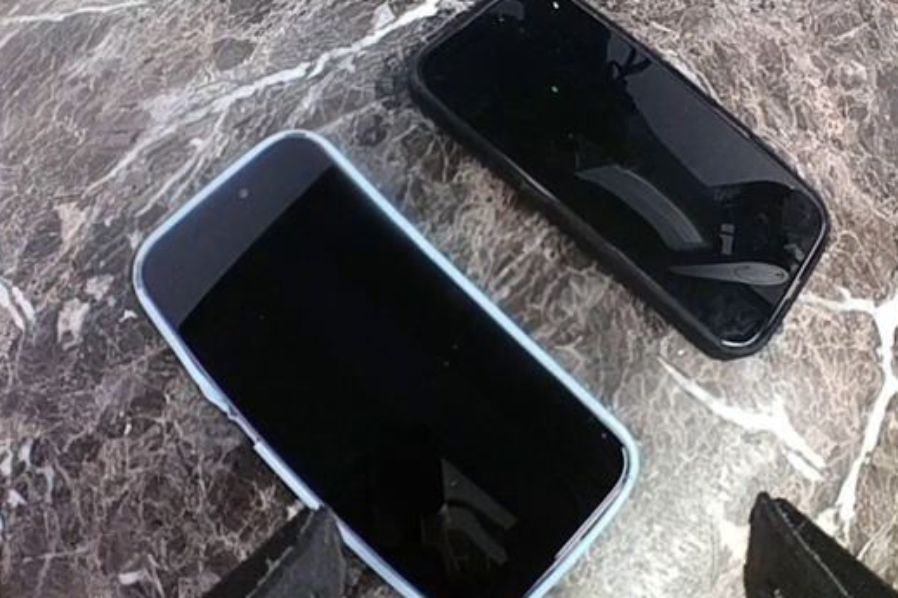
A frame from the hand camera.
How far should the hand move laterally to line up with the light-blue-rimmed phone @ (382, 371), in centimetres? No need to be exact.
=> It's 4 cm to the left.
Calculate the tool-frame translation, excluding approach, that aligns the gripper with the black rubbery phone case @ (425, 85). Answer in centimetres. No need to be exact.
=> Go 4 cm to the left and 5 cm up.
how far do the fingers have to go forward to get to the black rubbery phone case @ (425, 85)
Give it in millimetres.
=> Estimated 133 mm.
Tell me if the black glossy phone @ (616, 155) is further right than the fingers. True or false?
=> True.
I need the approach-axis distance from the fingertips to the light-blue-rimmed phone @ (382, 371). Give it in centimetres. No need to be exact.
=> It's 6 cm.
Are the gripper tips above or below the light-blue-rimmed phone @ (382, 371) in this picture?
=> The gripper tips appear below the light-blue-rimmed phone @ (382, 371) in the picture.
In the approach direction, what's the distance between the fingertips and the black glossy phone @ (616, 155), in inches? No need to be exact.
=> Still 5 in.
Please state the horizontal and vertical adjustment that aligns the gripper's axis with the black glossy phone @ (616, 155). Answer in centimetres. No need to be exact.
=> Aligning the claw with the black glossy phone @ (616, 155) in the tool frame takes 2 cm to the right and 3 cm up.
